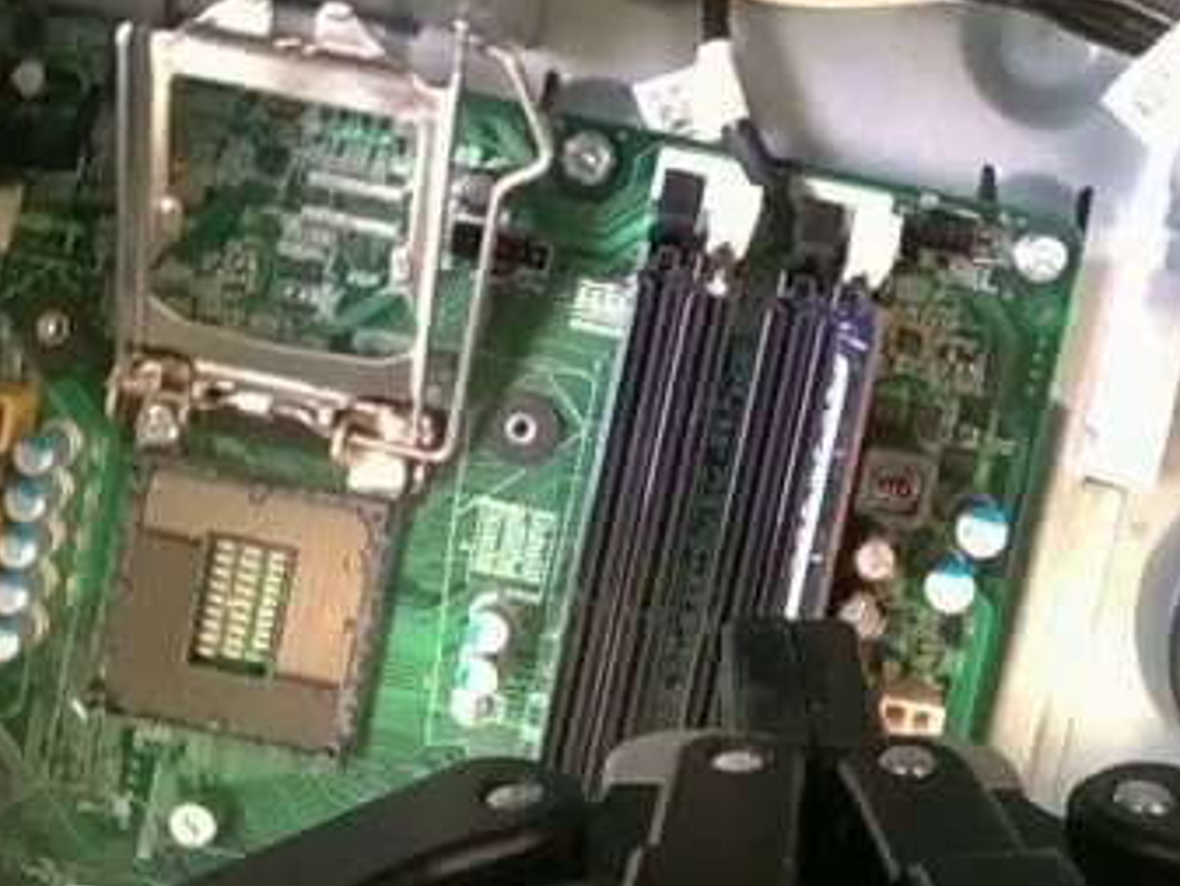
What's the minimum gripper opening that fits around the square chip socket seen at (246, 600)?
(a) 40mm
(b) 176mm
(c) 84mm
(a) 40mm
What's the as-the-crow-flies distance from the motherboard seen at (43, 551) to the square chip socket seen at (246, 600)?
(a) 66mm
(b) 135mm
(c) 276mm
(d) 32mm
(d) 32mm
